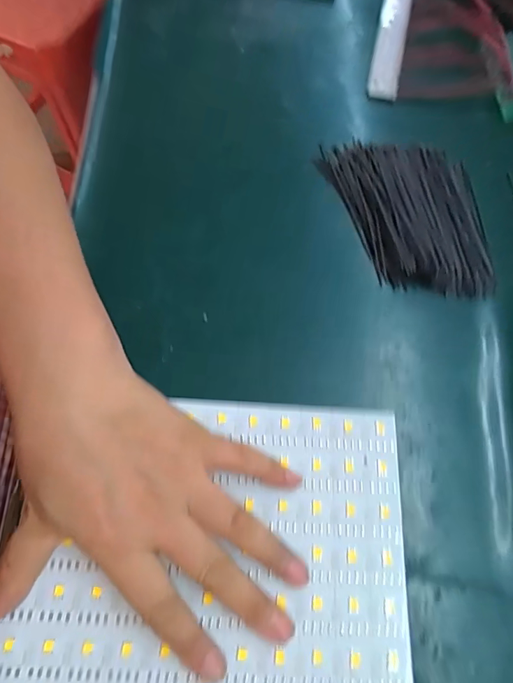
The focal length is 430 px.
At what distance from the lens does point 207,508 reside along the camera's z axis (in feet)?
0.706

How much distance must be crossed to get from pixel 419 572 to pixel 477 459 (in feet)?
0.243

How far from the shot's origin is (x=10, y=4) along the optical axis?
35.49 inches

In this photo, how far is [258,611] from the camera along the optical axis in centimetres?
21.4

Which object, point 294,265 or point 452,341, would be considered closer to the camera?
point 452,341

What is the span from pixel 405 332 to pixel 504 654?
184mm

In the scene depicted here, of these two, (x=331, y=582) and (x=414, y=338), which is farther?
(x=414, y=338)

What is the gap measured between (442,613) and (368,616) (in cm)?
3.9

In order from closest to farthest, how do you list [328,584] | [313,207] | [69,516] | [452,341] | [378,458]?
[69,516]
[328,584]
[378,458]
[452,341]
[313,207]

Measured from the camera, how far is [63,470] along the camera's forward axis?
0.657 feet

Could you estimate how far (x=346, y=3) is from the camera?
413 mm

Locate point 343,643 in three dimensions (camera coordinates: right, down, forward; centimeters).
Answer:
(4.5, 15.7, 22.1)

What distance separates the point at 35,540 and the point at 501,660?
0.810 ft

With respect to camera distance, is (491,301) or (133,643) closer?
(133,643)

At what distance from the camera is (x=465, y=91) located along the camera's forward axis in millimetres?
380

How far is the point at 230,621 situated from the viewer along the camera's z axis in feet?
0.733

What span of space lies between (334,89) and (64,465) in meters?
0.356

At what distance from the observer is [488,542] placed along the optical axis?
0.239m

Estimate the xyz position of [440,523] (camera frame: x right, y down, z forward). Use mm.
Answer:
(105, 103, 242)

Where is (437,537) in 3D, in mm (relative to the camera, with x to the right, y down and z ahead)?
(102, 110, 239)

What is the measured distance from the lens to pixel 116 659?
21.4 cm

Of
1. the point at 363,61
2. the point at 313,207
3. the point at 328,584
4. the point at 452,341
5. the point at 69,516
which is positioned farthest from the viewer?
the point at 363,61

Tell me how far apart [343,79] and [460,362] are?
26.5 cm
